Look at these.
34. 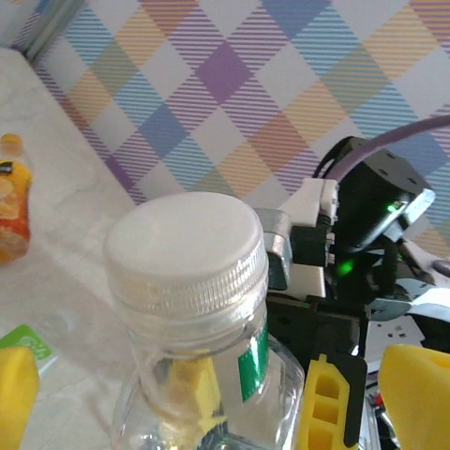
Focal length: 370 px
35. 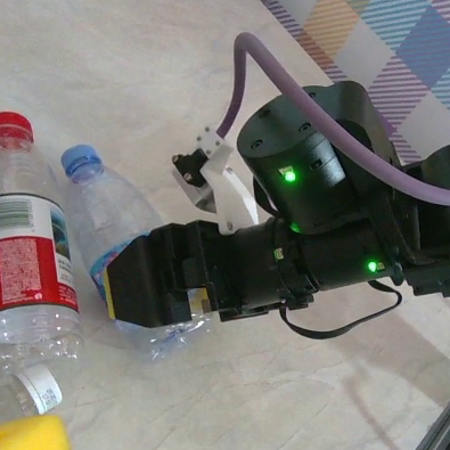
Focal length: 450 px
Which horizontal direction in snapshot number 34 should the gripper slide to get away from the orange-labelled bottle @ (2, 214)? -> right
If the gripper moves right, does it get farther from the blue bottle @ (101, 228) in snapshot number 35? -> Yes
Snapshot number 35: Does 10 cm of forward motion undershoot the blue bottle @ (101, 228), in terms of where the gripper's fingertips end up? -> Yes
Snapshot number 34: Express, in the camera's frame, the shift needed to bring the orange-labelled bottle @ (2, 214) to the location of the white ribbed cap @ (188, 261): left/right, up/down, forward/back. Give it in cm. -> 22.8 to the right / 2.1 down / 33.7 back
